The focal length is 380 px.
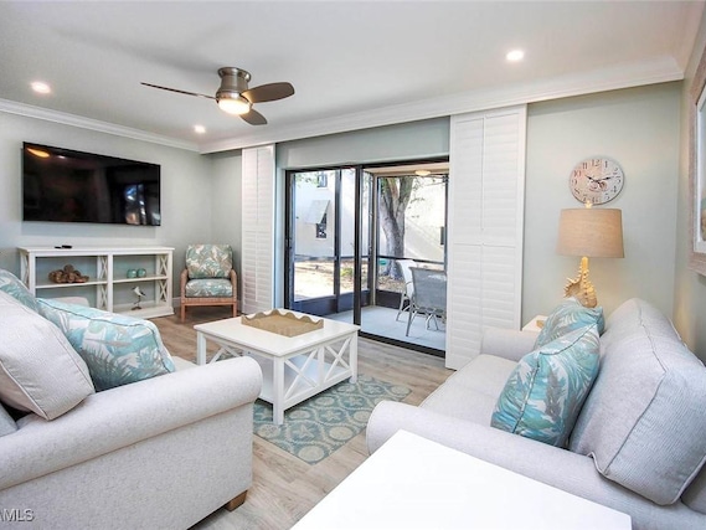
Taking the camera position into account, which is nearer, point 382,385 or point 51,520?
point 51,520

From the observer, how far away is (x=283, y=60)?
8.96ft

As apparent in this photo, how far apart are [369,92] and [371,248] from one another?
8.01 feet

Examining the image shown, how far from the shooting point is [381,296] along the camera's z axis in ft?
18.3

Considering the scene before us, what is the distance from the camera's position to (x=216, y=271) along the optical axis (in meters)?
5.08

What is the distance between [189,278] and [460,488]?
488 cm

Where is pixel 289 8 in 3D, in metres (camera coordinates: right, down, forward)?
(-0.35, -1.41, 2.09)

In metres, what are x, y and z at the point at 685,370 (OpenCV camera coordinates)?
(0.74, 0.23, 0.87)

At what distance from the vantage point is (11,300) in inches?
49.9

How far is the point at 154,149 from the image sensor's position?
5126mm

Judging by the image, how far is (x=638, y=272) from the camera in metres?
2.77

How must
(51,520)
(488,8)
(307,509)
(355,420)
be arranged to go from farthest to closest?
1. (355,420)
2. (488,8)
3. (307,509)
4. (51,520)

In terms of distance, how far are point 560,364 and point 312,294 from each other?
4.17 meters

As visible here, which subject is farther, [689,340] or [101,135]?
[101,135]

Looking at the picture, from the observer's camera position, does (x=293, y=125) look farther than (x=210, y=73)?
Yes

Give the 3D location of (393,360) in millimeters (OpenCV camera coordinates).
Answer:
(382, 898, 3599)

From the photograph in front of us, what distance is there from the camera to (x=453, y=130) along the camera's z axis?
11.2 ft

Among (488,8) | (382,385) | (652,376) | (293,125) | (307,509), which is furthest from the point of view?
(293,125)

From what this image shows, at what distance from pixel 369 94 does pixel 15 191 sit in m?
3.87

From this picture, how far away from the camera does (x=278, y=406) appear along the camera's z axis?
7.60 feet

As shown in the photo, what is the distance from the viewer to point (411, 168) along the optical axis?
4.78 meters

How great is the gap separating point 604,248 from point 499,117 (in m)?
1.44

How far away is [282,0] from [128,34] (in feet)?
3.66
